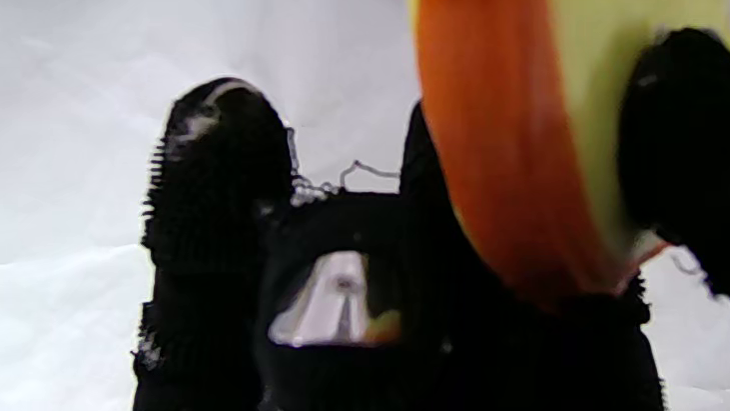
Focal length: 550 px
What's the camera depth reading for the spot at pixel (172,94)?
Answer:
Somewhere near 64.5 cm.
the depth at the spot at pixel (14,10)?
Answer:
Its depth is about 57.2 cm.
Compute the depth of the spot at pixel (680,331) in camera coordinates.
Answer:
68.4 cm, roughly.
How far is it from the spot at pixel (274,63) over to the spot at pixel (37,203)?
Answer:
Straight line: 28.9 cm.
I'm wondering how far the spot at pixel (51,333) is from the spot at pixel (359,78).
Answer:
~44.1 cm
